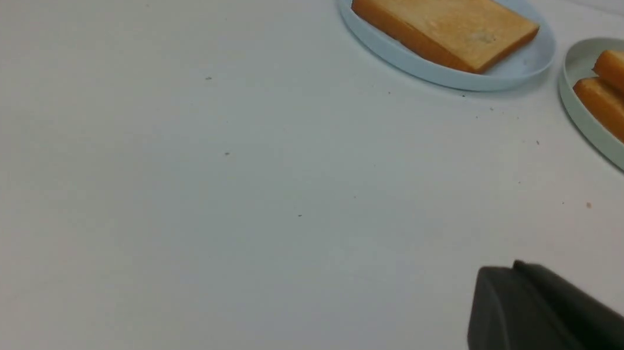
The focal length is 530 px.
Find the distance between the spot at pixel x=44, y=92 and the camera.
11.1 inches from the camera.
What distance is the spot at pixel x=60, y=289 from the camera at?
8.4 inches, roughly.
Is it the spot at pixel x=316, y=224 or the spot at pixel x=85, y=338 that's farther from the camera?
The spot at pixel x=316, y=224 sits farther back.
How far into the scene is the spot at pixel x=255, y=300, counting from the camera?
9.1 inches, roughly.
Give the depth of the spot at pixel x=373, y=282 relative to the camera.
Close to 10.0 inches.
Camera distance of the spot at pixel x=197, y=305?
Approximately 8.8 inches.
